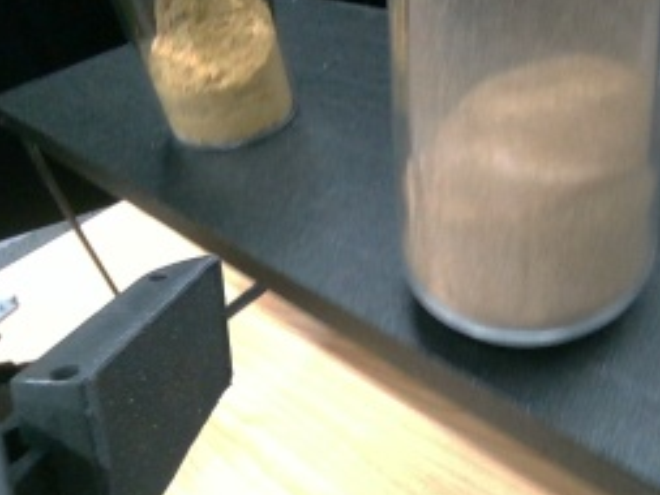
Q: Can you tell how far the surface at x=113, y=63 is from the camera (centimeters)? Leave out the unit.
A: 34.2
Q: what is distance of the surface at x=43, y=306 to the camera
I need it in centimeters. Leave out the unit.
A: 52.2
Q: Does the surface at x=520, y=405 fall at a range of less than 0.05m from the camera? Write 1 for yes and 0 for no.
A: 0
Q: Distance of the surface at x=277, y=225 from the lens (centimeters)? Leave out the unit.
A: 18.8
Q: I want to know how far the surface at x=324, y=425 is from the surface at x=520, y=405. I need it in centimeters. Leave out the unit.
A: 26.9
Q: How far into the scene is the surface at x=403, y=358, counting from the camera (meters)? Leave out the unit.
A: 0.142
